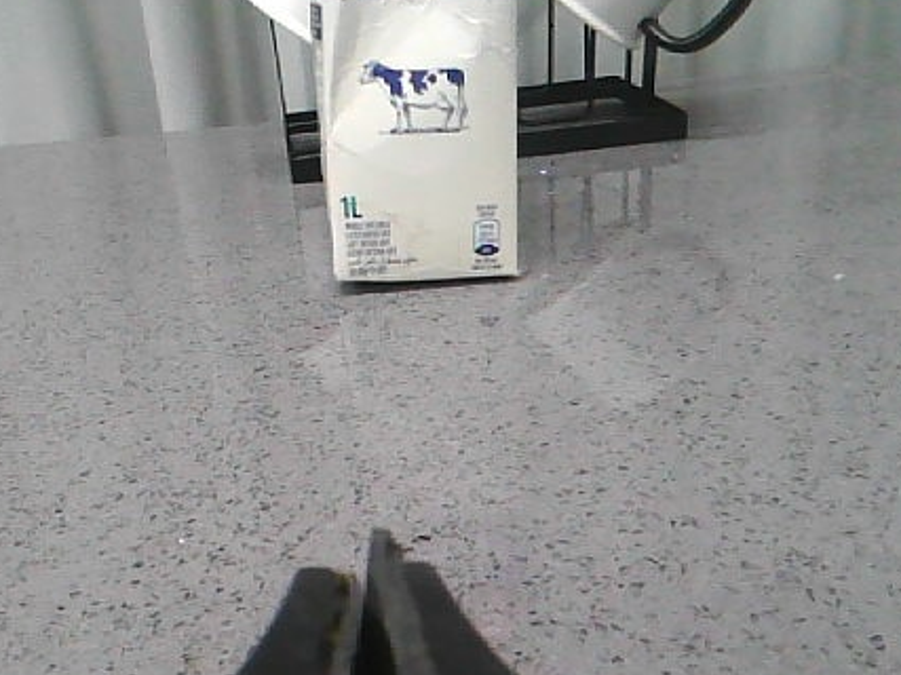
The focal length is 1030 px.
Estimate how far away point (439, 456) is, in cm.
29.9
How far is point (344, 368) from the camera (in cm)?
36.1
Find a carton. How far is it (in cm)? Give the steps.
Pixel: (410, 13)
Edge pixels: (319, 109), (515, 109)
Size in the image = 515 − 319 = 196 px
Physical size ≈ 7.3 cm
Depth = focal length × physical size ÷ size in the image = 1030 × 7.3 ÷ 196 = 38.4 cm
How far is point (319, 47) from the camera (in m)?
0.390
